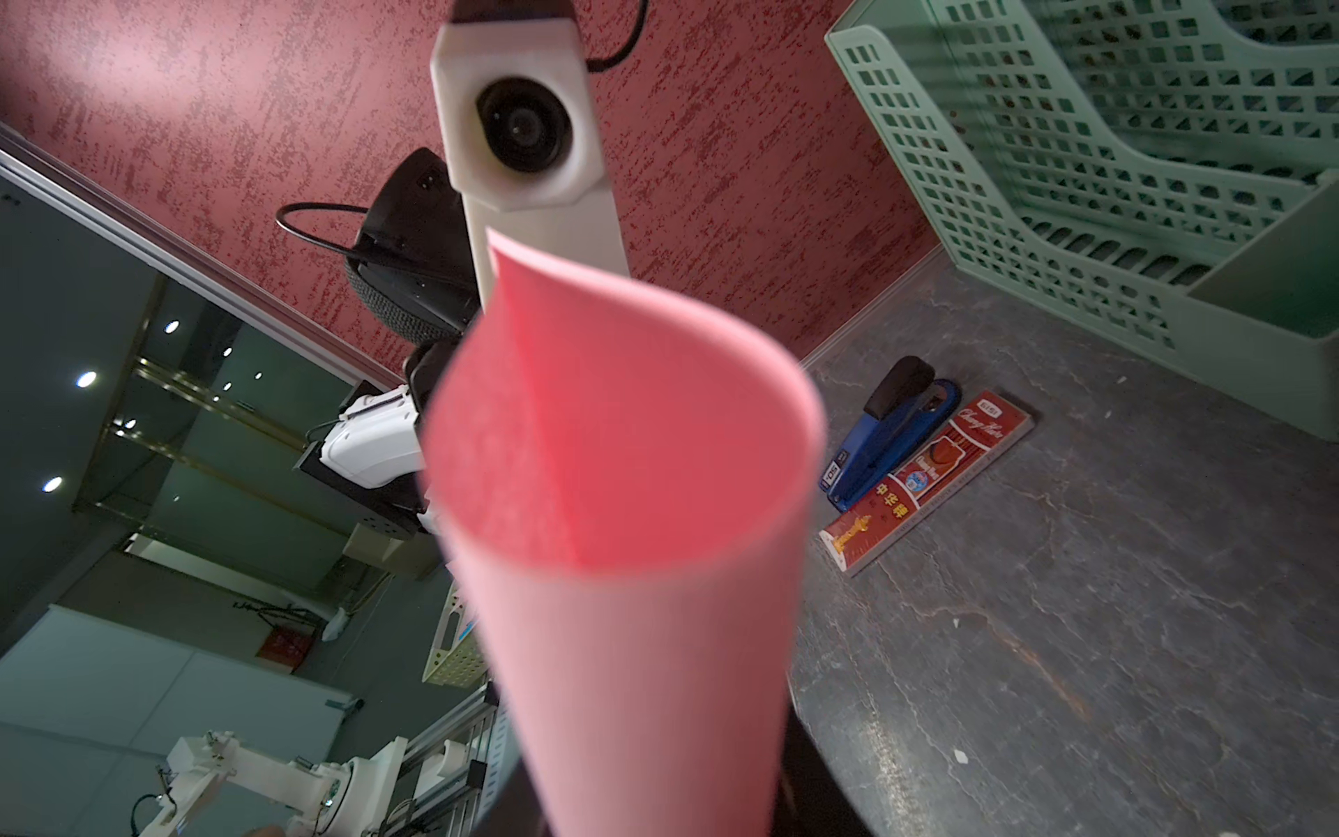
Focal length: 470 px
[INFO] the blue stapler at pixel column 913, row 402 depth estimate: 43.7 centimeters
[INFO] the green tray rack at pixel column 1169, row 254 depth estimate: 37.3 centimeters
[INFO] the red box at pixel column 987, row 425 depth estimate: 39.6 centimeters
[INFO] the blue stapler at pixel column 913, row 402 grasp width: 5.7 centimeters
